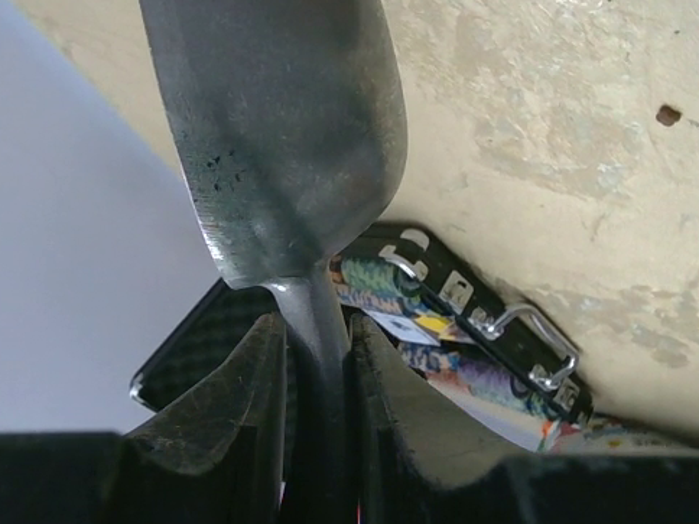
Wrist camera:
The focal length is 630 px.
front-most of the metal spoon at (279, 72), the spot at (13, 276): the metal spoon at (279, 72)
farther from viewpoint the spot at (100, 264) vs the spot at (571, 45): the spot at (100, 264)
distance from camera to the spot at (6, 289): 60.8 centimeters
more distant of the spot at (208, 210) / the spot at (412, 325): the spot at (412, 325)
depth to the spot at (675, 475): 3.4 centimeters
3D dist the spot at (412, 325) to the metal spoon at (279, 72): 55.2 centimeters
